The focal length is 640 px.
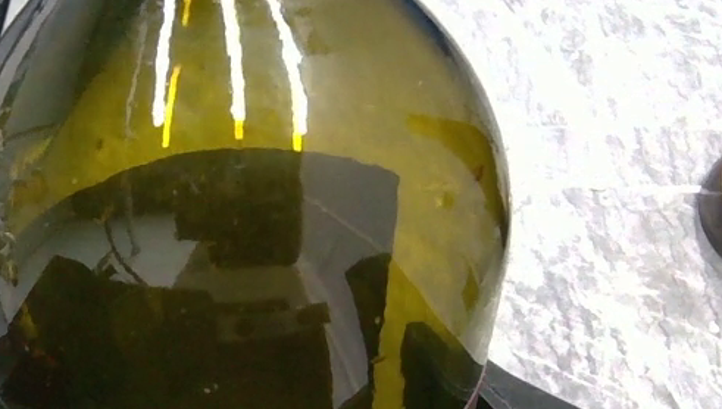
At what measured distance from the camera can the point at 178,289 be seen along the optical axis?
0.06 m

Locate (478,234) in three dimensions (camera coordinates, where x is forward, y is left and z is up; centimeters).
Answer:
(7.9, -1.4, -0.4)

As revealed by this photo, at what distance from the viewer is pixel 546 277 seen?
1.017ft

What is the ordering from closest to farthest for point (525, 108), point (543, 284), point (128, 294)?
point (128, 294) → point (543, 284) → point (525, 108)

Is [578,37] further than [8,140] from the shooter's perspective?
Yes

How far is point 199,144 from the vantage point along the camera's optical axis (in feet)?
0.20

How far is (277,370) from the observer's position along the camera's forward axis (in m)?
0.06

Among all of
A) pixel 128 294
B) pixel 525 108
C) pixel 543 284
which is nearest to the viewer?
pixel 128 294

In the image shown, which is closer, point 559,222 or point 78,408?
point 78,408

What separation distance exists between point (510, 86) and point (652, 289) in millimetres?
123

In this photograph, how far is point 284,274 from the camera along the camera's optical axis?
0.202 feet

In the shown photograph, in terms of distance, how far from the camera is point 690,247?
1.065 feet

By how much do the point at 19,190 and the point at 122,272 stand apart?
0.65 inches

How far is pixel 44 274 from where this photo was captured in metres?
0.06

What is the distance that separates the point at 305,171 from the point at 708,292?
306 millimetres

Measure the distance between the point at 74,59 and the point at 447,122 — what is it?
41mm

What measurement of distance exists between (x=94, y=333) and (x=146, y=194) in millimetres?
15

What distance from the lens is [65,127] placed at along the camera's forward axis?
6.3 centimetres

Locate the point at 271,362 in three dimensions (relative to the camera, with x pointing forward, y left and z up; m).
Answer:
(0.062, 0.009, -0.016)

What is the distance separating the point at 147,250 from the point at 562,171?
0.988 ft

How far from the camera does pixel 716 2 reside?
389 mm

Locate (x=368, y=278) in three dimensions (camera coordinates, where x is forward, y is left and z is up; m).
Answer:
(0.067, -0.001, -0.008)

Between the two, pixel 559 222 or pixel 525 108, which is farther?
pixel 525 108
